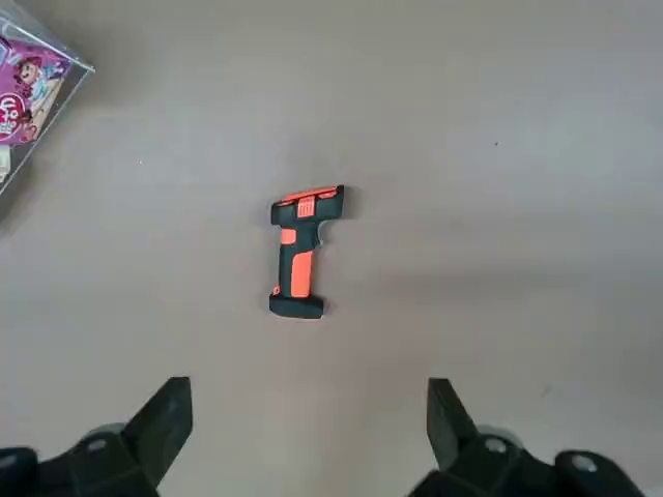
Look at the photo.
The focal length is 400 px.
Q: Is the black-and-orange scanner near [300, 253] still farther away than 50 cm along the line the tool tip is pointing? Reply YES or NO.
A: NO
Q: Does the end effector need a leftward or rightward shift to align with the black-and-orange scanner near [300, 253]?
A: left
